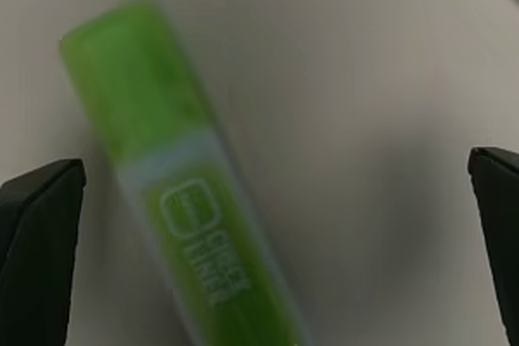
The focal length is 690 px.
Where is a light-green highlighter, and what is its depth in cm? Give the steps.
Position in the image: (192, 281)
Edge pixels: (157, 251), (251, 208)
Span in pixels = √((251 - 157)² + (251 - 208)²) = 103 px
Real span ≈ 2.4 cm
Depth = focal length · real span / span in pixels = 690 · 2.4 / 103 = 16.1 cm
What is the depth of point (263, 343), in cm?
15.3
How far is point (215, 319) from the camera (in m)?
0.154
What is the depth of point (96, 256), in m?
0.167
